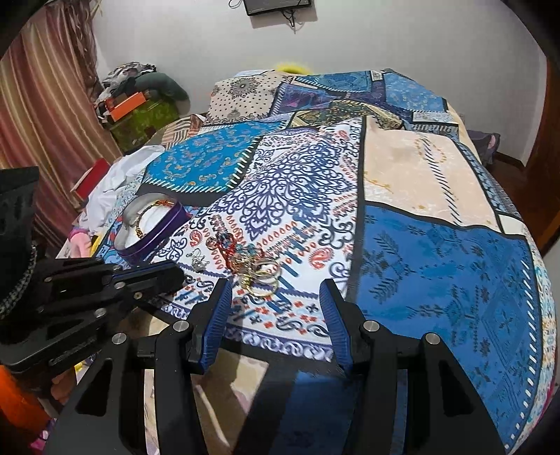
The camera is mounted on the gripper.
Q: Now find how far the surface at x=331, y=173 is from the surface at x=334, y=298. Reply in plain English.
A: The estimated distance from the surface at x=331, y=173 to the surface at x=334, y=298 is 5.5 inches.
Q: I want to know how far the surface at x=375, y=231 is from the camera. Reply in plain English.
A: The camera sees the surface at x=375, y=231 at a depth of 5.7 inches.
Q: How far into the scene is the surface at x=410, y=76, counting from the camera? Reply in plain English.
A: From where the picture was taken, the surface at x=410, y=76 is about 35.1 inches away.
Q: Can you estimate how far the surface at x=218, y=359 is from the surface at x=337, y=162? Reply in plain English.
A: The distance separating the surface at x=337, y=162 and the surface at x=218, y=359 is roughly 7.9 inches.
